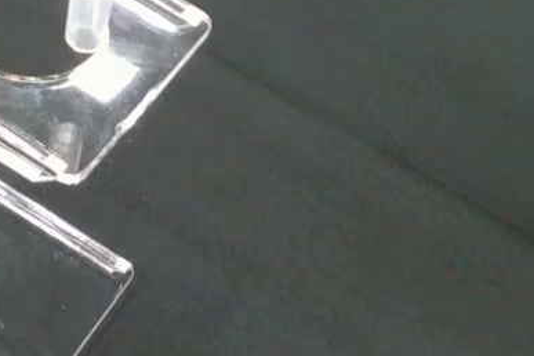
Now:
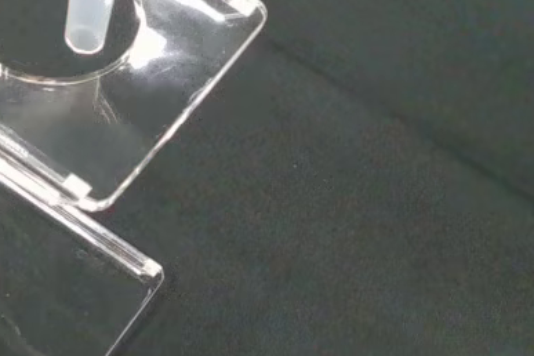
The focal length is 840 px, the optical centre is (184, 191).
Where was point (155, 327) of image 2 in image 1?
[126, 319]
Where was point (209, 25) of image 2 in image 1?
[163, 34]
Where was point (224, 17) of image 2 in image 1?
[176, 27]
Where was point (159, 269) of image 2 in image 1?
[129, 266]
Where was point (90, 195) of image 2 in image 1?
[67, 171]
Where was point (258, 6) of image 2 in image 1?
[204, 18]
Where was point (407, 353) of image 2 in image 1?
[357, 338]
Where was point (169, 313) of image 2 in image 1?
[139, 306]
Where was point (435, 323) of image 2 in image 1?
[381, 310]
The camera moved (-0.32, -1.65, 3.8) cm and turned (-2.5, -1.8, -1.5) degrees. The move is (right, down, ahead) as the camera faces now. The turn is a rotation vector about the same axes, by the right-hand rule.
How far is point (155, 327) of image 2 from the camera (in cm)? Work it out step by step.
Same point in image 1: (126, 319)
Lens distortion: small
Corrected for the turn = (126, 319) rotated by (2.5, 1.8, 1.5) degrees = (150, 280)
Shift in y = 280 - 327 = -47 px
Pixels from centre = 280 - 191 = 89 px
Depth = (focal length * move down - pixels from centre * move ahead) / shift = (840 * (-1.65) - 89 * 3.8) / (-47) = (-1386 - 338.2) / (-47) = -1724.2 / (-47) = 36.7 cm
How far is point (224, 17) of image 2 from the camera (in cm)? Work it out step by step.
Same point in image 1: (176, 27)
Lens distortion: small
Corrected for the turn = (176, 27) rotated by (2.5, 1.8, 1.5) degrees = (207, -11)
Shift in y = -11 - 17 = -28 px
Pixels from centre = -11 - 191 = -202 px
Depth = (focal length * move down - pixels from centre * move ahead) / shift = (840 * (-1.65) - (-202) * 3.8) / (-28) = (-1386 - (-767.6)) / (-28) = -618.4 / (-28) = 22.1 cm
